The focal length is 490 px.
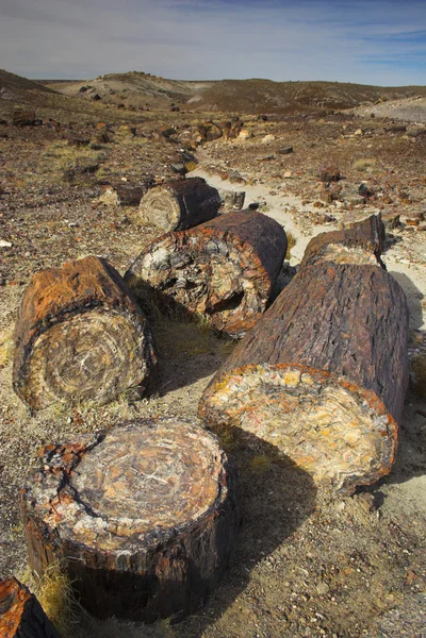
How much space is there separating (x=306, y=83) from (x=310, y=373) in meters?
56.4

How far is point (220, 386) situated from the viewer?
3.65m

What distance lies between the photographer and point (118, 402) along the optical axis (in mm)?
4367

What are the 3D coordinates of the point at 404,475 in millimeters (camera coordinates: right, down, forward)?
(1521, 1250, 3871)

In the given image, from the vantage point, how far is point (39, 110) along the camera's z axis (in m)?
26.3

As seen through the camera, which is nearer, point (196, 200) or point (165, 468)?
point (165, 468)

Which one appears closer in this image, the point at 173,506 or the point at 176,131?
the point at 173,506

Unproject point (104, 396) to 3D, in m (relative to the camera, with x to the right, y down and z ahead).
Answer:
(-0.96, 0.68, 4.32)

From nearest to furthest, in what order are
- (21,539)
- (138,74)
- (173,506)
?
(173,506)
(21,539)
(138,74)

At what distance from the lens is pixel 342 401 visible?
334 centimetres

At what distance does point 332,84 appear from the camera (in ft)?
179

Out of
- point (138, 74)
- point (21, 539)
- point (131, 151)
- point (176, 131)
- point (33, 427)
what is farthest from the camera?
point (138, 74)

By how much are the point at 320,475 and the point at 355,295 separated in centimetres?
165

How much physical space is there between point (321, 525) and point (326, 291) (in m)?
1.99

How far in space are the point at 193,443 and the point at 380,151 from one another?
1602 centimetres

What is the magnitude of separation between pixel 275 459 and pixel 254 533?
647mm

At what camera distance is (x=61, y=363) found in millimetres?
4113

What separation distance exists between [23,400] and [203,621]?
7.71ft

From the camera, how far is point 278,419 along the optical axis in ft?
12.0

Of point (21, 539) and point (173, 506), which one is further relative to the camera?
point (21, 539)

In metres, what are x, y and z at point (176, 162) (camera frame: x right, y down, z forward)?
(-1.22, -5.20, 16.12)

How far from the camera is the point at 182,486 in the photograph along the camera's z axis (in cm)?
277

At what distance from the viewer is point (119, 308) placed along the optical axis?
13.6 ft
